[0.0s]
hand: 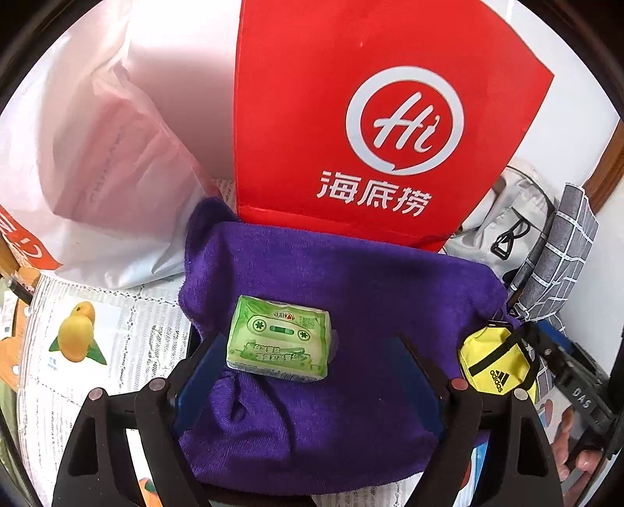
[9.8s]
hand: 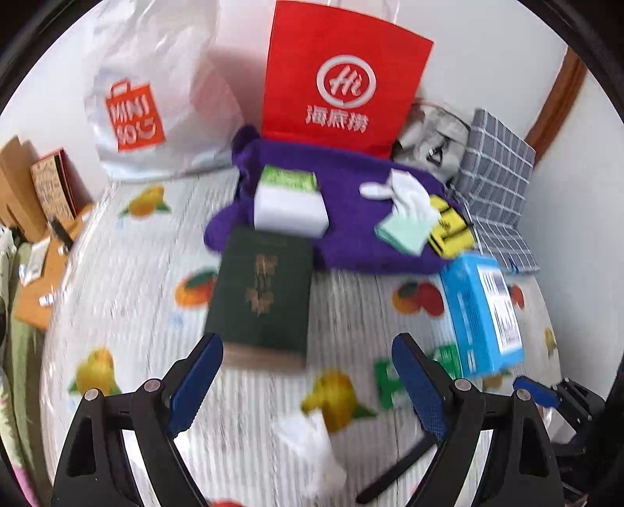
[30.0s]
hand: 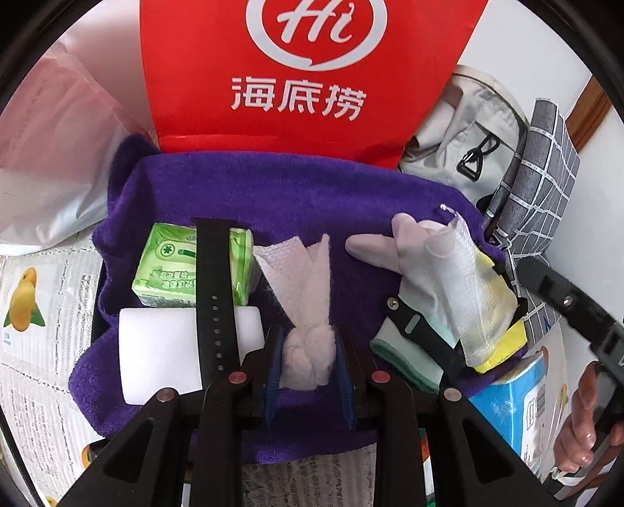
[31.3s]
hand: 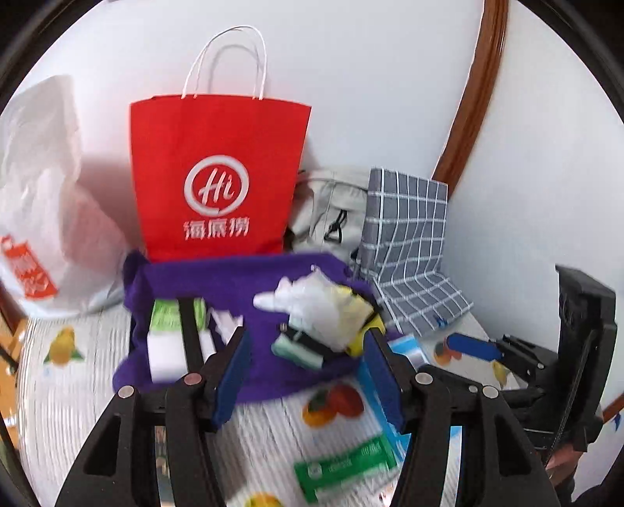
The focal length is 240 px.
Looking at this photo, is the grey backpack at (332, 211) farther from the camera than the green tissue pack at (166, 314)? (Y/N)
Y
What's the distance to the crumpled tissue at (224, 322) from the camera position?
11.8 inches
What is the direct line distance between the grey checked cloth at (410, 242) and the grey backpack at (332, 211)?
6.6 inches
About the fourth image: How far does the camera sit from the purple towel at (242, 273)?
14.7 inches
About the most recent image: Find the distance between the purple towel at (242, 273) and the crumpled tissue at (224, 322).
3.9 inches
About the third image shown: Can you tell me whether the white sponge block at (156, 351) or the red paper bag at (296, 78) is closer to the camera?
the white sponge block
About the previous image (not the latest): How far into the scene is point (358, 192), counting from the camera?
8.3 inches
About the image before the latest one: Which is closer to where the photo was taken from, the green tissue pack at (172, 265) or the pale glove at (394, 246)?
the green tissue pack
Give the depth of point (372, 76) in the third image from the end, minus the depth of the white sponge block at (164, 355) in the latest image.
1.4 inches
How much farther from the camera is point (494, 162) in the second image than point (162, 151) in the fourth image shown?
3.5 inches
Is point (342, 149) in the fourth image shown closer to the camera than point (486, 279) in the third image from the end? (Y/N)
N
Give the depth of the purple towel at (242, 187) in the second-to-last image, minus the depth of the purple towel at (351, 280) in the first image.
-1.9 inches
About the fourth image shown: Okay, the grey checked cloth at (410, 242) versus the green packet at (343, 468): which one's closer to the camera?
the green packet
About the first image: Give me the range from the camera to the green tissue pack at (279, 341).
6.4 inches
